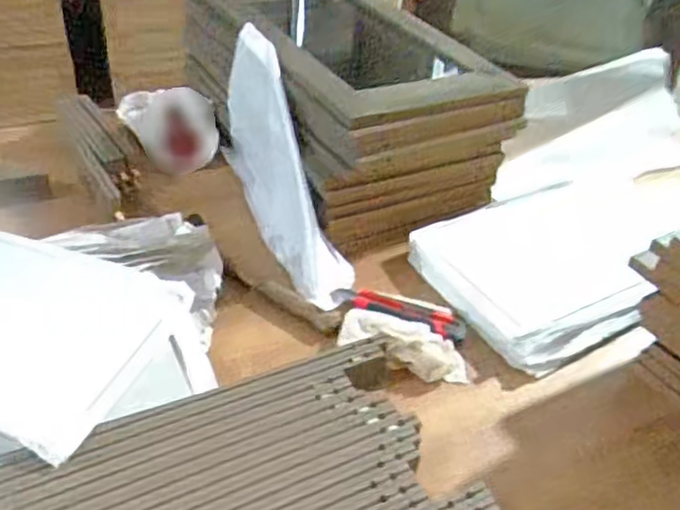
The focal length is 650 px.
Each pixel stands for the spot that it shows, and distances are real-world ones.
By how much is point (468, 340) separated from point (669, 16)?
902 mm

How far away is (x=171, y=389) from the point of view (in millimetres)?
632

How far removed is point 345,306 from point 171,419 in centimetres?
27.5

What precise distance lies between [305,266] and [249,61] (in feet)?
1.120

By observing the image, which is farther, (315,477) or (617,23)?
(617,23)

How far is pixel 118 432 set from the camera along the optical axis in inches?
22.89

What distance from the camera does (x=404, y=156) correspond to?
2.783 ft

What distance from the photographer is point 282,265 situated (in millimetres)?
862

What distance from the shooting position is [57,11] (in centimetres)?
199.6

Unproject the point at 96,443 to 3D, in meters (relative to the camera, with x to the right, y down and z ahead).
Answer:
(-0.213, 0.165, 0.571)

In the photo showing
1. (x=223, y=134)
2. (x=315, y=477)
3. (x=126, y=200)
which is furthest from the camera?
(x=223, y=134)

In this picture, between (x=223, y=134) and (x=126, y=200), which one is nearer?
(x=126, y=200)

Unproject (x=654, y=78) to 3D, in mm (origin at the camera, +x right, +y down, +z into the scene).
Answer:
(584, -327, 1207)

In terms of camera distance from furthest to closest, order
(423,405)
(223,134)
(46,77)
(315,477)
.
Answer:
(46,77)
(223,134)
(423,405)
(315,477)

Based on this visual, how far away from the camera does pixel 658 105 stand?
4.034 ft

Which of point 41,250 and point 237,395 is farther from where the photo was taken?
point 41,250

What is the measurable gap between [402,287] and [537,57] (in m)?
0.936

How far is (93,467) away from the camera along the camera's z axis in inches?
21.86

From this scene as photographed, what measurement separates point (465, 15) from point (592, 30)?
364 mm

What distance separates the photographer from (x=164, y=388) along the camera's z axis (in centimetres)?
63.2

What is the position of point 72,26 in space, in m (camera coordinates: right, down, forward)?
(-0.836, -0.713, 2.036)

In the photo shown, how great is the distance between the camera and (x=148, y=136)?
1.071 meters

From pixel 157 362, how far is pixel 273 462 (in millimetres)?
162
